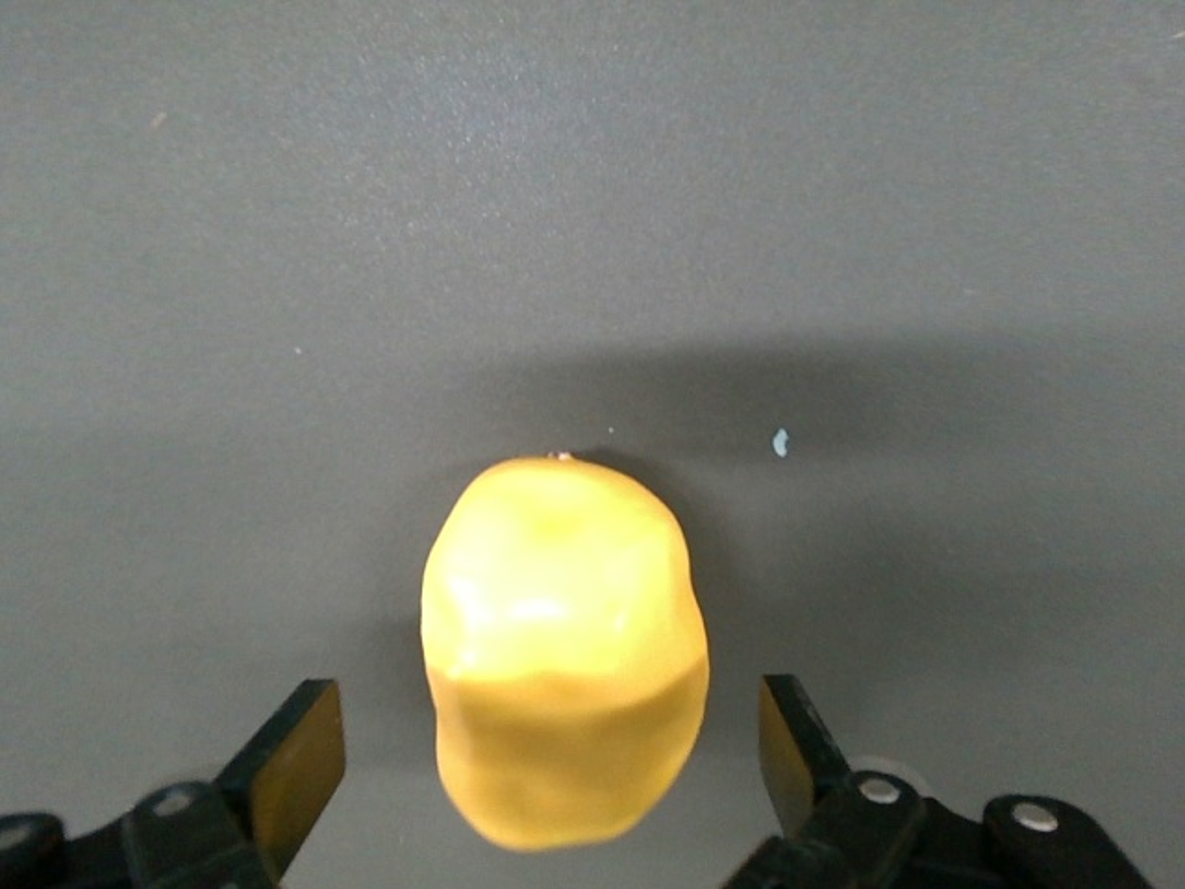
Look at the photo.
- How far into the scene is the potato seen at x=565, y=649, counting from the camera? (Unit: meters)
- Close to 0.143 meters.
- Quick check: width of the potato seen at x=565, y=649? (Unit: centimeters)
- 6.1 centimeters, roughly.
